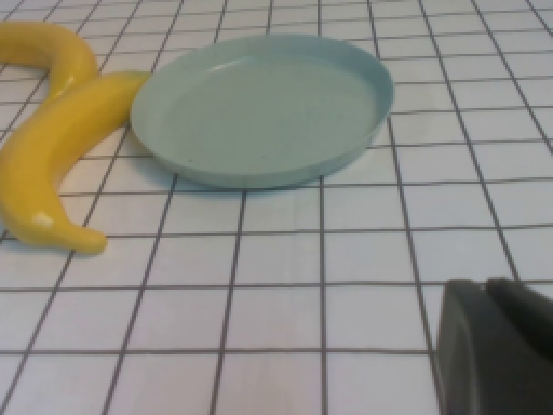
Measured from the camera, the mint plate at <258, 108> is 40.9 cm away.
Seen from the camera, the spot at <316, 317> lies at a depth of 27.0 cm.
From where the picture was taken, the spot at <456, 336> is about 10.6 cm away.
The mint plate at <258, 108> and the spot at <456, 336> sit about 32.3 cm from each other.
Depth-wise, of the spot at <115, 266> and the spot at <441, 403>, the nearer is the spot at <441, 403>.
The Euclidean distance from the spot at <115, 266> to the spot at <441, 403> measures 18.1 cm.
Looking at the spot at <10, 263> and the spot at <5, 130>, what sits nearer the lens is the spot at <10, 263>.
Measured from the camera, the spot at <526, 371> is 7.9 cm away.
